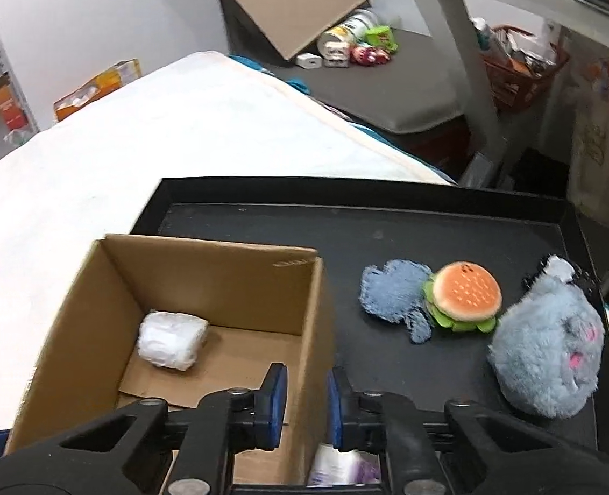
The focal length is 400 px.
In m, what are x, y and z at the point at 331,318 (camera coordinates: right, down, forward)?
(0.017, 0.044, 0.246)

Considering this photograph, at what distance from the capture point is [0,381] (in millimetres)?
280

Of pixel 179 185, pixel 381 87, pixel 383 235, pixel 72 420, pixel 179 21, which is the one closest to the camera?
pixel 72 420

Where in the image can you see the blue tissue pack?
[341, 466]

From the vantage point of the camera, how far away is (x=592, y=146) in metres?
0.49

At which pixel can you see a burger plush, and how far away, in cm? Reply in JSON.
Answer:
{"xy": [462, 296], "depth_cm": 26.9}

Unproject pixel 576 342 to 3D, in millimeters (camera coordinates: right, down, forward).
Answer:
(177, 58, 211)

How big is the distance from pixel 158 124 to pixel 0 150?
1.68m

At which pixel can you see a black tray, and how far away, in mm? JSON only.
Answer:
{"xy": [459, 224], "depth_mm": 353}

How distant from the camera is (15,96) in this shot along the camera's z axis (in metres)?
1.57

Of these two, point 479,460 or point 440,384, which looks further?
point 440,384

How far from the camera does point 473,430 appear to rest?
0.237 feet

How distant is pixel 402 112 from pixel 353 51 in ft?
0.76

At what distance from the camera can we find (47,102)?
49.65 inches

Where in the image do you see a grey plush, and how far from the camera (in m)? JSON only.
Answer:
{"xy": [551, 353], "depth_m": 0.206}

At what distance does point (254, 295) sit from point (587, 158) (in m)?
0.57

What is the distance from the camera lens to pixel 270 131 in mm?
485

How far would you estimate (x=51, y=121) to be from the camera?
4.317ft

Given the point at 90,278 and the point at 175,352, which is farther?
the point at 175,352

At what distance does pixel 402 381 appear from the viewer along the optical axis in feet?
0.87

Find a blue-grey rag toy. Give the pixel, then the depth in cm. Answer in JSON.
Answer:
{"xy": [392, 294], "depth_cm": 29.2}

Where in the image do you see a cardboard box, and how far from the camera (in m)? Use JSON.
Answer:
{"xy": [83, 331], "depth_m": 0.226}

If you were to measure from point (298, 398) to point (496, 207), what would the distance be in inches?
10.84
